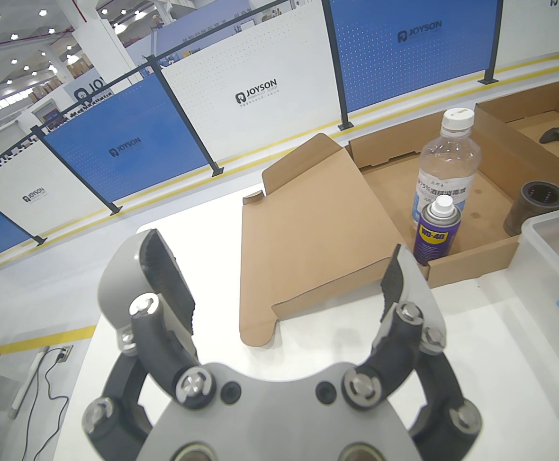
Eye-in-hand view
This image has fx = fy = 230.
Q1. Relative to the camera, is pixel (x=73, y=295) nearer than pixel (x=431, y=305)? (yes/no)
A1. No

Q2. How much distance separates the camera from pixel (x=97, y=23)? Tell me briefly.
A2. The picture puts pixel (x=97, y=23) at a depth of 7.4 ft.

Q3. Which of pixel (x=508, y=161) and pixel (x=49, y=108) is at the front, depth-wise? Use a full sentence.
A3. Between pixel (x=508, y=161) and pixel (x=49, y=108), the lens is nearest to pixel (x=508, y=161).

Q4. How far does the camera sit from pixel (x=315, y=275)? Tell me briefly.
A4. The depth of pixel (x=315, y=275) is 1.1 ft.

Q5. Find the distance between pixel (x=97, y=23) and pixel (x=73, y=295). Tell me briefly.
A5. Going straight from pixel (x=97, y=23) to pixel (x=73, y=295) covers 9.4 ft.

